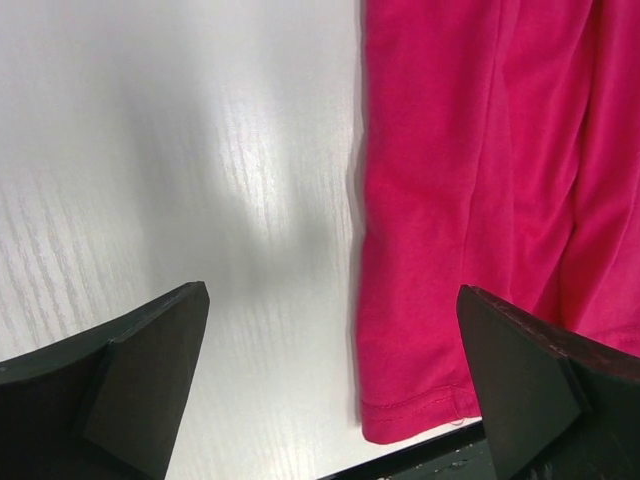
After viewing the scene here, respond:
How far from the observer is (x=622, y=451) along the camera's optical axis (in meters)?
0.06

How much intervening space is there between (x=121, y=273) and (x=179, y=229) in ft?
0.09

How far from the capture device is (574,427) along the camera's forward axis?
0.07 m

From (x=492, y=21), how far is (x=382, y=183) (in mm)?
84

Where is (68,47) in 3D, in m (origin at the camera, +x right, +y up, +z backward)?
(-0.089, 0.068, -0.155)

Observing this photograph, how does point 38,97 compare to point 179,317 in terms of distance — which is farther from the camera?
point 38,97

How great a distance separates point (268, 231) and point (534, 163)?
143 mm

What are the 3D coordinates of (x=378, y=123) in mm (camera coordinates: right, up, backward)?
(25, 50, -186)

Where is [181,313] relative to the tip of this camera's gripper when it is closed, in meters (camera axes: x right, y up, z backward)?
(-0.043, -0.003, 0.023)

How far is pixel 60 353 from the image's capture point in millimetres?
87

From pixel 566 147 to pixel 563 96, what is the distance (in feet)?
0.09

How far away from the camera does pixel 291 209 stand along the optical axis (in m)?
0.19

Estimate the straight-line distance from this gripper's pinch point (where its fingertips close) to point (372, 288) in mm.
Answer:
57

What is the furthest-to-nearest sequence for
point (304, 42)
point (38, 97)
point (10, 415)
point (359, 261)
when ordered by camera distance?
point (359, 261), point (304, 42), point (38, 97), point (10, 415)

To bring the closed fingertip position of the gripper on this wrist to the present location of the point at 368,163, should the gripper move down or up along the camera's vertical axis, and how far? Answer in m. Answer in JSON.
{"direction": "up", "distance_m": 0.052}

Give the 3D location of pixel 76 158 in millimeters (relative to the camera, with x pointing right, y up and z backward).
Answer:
(-90, 30, -163)

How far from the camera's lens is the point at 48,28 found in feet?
0.50

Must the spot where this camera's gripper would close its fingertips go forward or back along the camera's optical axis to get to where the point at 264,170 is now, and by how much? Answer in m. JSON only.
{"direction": "forward", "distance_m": 0.034}

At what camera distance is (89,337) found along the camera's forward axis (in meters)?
0.10

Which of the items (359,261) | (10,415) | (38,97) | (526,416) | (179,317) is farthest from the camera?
(359,261)

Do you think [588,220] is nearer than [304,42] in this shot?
No

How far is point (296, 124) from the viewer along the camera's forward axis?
18.3 cm

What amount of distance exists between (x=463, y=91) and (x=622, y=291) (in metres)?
0.17

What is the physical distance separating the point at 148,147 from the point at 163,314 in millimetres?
82

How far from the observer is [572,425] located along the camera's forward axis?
76mm

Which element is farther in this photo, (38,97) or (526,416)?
(38,97)

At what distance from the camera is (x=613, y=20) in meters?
0.20
